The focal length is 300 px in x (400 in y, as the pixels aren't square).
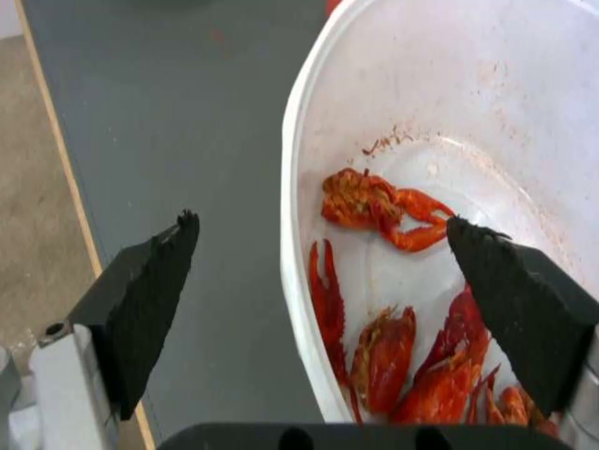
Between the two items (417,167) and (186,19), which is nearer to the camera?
(417,167)

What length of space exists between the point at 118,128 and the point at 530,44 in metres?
0.267

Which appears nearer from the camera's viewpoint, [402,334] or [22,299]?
[402,334]

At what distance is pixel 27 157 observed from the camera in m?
0.988

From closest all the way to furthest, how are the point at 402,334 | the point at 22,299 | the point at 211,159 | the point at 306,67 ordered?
the point at 306,67, the point at 402,334, the point at 211,159, the point at 22,299

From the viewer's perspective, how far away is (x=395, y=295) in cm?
19.0

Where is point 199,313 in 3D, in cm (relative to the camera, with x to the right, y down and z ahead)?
(-6.0, 3.9, 17.8)

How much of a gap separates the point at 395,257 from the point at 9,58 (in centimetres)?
152.0

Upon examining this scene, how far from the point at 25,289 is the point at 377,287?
108.1cm

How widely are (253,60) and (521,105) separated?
0.193 metres

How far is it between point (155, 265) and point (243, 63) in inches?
7.22

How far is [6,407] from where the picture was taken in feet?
0.199

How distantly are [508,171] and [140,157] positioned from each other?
0.257m

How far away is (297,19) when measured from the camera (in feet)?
0.861

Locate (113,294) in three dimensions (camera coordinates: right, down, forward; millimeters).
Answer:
(-48, 13, 77)

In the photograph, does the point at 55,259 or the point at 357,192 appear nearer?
the point at 357,192

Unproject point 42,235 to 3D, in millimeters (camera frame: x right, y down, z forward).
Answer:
(-793, 26, 914)

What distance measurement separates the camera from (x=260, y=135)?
0.725 ft

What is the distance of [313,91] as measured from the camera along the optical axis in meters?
0.123

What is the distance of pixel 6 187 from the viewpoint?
0.949 m

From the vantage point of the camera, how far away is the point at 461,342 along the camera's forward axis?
15.9 centimetres

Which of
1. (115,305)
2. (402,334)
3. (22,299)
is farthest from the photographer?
(22,299)

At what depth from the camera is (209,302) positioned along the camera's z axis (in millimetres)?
181
